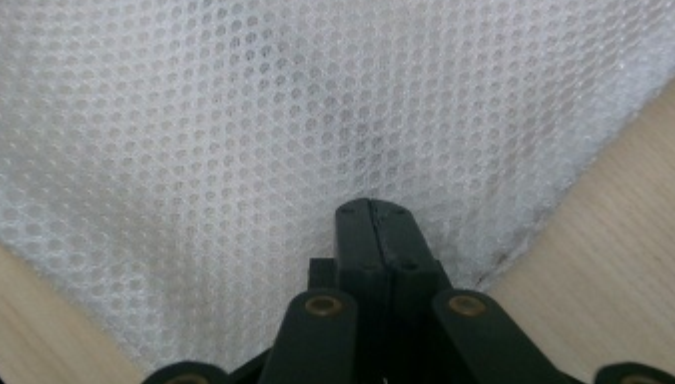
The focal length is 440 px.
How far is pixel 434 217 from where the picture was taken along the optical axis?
98 millimetres

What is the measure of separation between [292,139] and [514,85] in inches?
2.05

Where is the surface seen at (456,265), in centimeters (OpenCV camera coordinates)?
(2.7, 1.6, 9.7)

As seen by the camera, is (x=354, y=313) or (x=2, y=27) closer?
(x=354, y=313)

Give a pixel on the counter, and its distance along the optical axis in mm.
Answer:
[648, 271], 109 mm

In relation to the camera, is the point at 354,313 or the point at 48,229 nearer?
the point at 354,313

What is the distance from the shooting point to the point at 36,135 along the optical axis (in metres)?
0.104

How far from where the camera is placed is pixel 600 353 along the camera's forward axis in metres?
0.108

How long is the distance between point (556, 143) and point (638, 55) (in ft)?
0.087

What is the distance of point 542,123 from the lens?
9.9 cm

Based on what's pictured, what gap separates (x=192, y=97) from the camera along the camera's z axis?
0.105 meters

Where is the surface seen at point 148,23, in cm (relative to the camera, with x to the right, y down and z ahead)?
(-4.6, -4.1, 10.7)

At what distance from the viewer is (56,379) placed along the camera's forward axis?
11.2 cm

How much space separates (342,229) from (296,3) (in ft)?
0.185

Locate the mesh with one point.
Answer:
[256, 99]

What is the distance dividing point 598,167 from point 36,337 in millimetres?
154

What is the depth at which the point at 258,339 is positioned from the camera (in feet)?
0.321

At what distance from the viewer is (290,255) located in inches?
3.92
